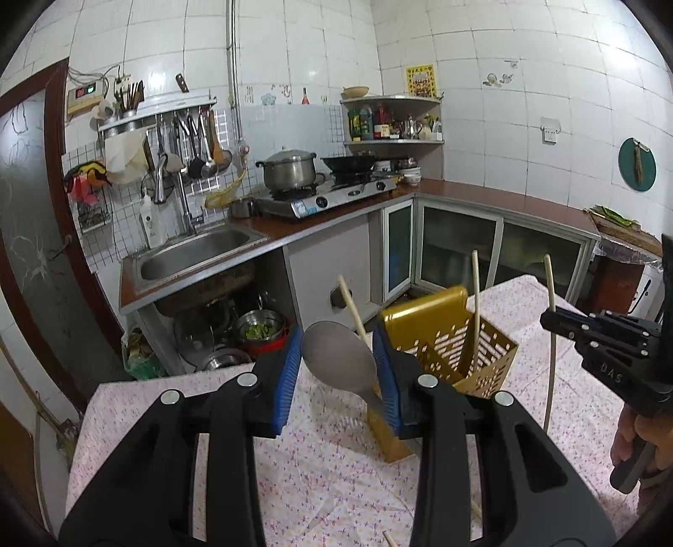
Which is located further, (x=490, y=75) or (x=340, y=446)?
(x=490, y=75)

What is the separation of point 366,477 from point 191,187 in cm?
129.1

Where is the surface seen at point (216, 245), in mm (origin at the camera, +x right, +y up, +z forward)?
(-522, 97, 1055)

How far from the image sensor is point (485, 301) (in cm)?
48.6

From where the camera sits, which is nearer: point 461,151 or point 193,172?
point 193,172

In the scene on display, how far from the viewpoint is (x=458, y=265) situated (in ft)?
4.739

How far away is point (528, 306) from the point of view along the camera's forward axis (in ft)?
1.444

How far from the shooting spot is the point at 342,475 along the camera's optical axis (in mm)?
226

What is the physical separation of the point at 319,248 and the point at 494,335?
3.059 ft

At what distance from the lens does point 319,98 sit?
1.459 m

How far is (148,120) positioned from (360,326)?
4.090 feet

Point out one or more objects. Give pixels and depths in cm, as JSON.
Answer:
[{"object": "yellow slotted utensil holder", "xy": [446, 345], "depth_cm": 28.4}, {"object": "grey metal spoon", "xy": [339, 358], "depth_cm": 11.8}, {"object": "pot", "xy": [290, 168], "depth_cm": 106.3}, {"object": "sink", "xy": [198, 253], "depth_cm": 100.2}]

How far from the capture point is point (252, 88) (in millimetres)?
1141

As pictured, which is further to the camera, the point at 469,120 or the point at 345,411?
the point at 469,120

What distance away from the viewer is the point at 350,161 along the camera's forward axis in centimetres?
131.3

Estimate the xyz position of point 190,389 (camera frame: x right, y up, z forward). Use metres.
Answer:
(-0.241, -0.201, 0.347)

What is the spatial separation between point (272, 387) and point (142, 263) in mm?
1092

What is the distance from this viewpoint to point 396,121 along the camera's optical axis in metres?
1.676
